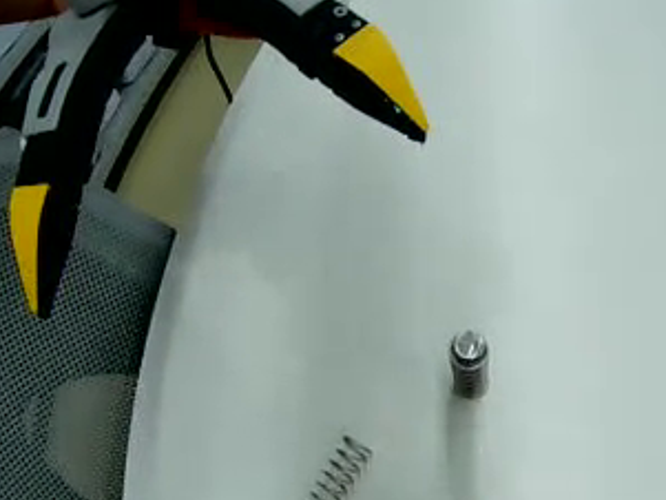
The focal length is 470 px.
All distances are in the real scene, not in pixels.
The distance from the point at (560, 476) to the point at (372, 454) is 9.4 centimeters.
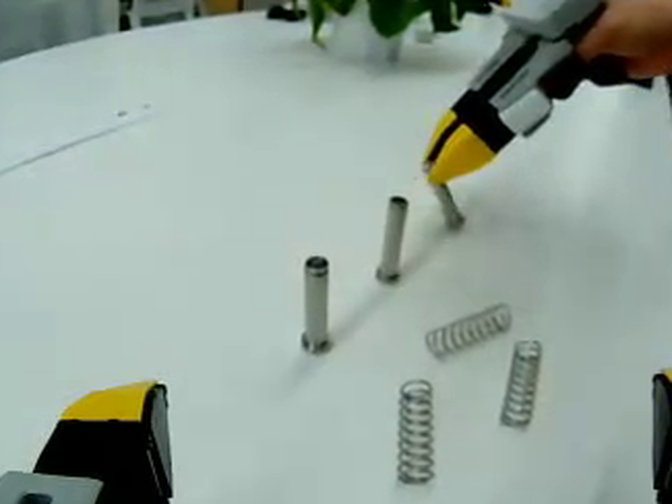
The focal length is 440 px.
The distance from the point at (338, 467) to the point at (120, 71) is 71.1 centimeters.
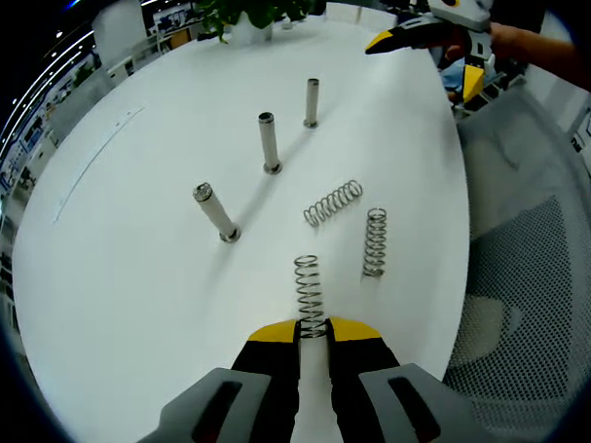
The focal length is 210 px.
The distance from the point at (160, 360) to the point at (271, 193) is 17.8 centimeters.
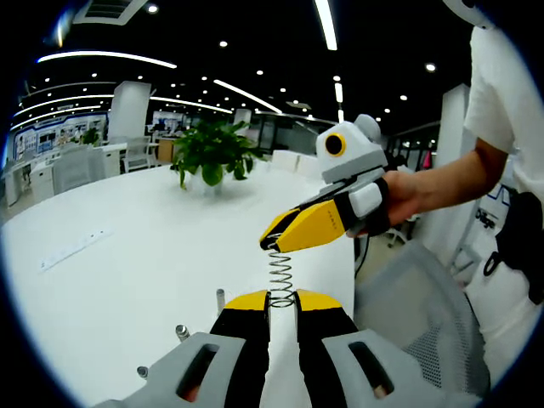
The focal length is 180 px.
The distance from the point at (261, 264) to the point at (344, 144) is 29.5 centimeters.
